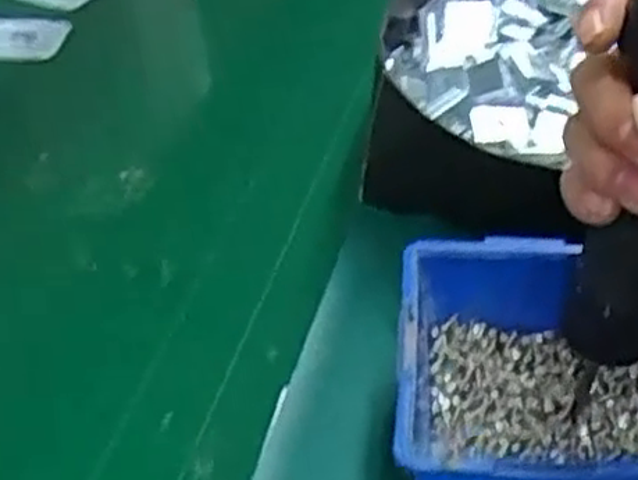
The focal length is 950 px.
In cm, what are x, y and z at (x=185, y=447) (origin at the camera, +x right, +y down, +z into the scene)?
(-5.4, 8.6, 41.7)

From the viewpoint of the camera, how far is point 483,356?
409 millimetres

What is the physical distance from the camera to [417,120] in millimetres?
441

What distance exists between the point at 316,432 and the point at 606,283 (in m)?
0.145

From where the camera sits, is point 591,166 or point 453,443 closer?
point 591,166

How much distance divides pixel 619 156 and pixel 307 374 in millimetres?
192

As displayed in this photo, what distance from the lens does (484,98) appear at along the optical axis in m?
0.467

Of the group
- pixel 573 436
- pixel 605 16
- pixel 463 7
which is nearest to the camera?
pixel 605 16

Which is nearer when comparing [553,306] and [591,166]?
[591,166]

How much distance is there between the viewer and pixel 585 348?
1.145ft

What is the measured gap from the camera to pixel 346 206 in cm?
51.1

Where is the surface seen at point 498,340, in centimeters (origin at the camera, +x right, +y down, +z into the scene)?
(7.9, 4.4, 41.3)

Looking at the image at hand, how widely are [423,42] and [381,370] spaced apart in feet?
0.654

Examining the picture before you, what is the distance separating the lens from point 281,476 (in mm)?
390

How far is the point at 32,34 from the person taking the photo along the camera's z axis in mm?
663

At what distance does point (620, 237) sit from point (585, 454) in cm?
10.1

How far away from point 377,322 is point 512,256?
0.080 metres

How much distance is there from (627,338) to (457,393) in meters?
0.089

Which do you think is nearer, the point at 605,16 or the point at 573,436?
the point at 605,16

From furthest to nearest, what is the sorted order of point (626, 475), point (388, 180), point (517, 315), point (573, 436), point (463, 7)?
point (463, 7) → point (388, 180) → point (517, 315) → point (573, 436) → point (626, 475)

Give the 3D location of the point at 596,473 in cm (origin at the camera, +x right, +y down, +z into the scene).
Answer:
(9.3, 7.8, 31.5)

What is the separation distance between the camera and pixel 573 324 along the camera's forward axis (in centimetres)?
34.7

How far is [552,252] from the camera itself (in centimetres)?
39.8
